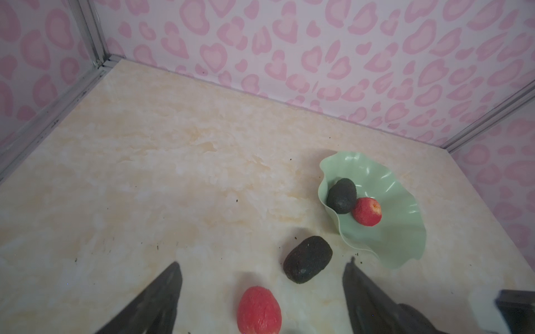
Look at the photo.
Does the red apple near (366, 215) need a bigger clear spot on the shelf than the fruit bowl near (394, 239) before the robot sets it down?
no
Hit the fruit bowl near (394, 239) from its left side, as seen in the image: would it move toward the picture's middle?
no
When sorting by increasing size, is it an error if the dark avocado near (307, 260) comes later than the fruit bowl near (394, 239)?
yes
